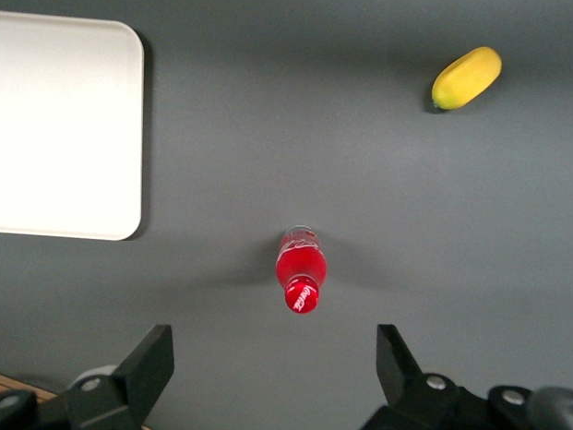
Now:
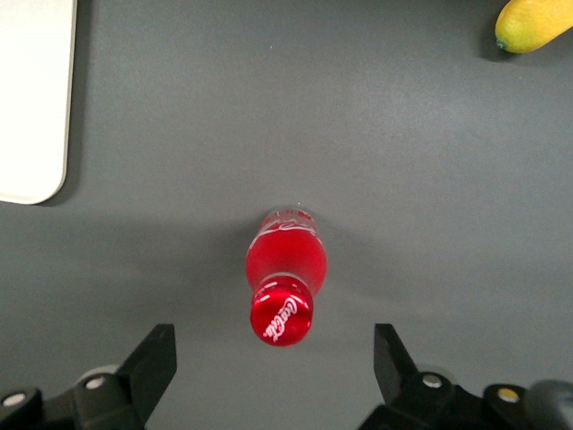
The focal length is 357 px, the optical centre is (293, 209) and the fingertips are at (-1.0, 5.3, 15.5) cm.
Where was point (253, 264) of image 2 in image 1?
[281, 271]
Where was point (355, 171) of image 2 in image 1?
[344, 198]
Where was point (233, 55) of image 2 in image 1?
[251, 126]
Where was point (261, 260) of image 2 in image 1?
[286, 268]
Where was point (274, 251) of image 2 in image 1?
[293, 262]
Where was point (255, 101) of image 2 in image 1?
[269, 155]
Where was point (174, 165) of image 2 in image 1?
[215, 204]
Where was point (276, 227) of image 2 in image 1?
[293, 246]
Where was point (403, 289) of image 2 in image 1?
[385, 279]
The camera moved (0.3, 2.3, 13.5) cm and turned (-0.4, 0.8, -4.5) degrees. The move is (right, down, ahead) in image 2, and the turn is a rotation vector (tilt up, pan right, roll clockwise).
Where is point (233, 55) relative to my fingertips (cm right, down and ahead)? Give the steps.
Match in image 1: (251, 126)
Lens distortion: small
Corrected for the turn = (251, 126) rotated by (0.4, -0.8, 4.5) degrees = (253, 120)
Parallax in y = 120 - 55 = 65 px
Pixels from centre = 120 - 209 = -89 px
Depth = (focal length · move down - pixels from centre · move ahead) / parallax = (357 · 2.3 - (-89) · 13.5) / 65 = (821.1 - (-1201.5)) / 65 = 2022.6 / 65 = 31.1 cm
Right of the camera = (x - centre x) · depth / focal length = (233 - 293) · 31.1 / 357 = -5.2 cm
Down from the camera = (y - centre y) · depth / focal length = (55 - 209) · 31.1 / 357 = -13.4 cm
Offset = (right, down, depth) - fingertips = (-5.2, -13.4, 31.1) - (-1.0, 5.3, 15.5) = (-4.2, -18.7, 15.6) cm
If I closed now, would that point be between the fingertips? no
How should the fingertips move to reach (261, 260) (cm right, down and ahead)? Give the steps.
Match in image 1: (286, 268)
Lens distortion: small
Corrected for the turn = (286, 268) rotated by (0.4, -0.8, 4.5) degrees = (277, 265)
Parallax in x = 277 - 261 = 16 px
Pixels from centre = 277 - 293 = -16 px
Depth = (focal length · move right - pixels from centre · move ahead) / parallax = (357 · 0.3 - (-16) · 13.5) / 16 = (107.1 - (-216)) / 16 = 323.1 / 16 = 20.2 cm
Right of the camera = (x - centre x) · depth / focal length = (261 - 293) · 20.2 / 357 = -1.8 cm
Down from the camera = (y - centre y) · depth / focal length = (260 - 209) · 20.2 / 357 = 2.9 cm
Offset = (right, down, depth) - fingertips = (-1.8, 2.9, 20.2) - (-1.0, 5.3, 15.5) = (-0.8, -2.4, 4.7) cm
If I closed now, would that point be between the fingertips? no
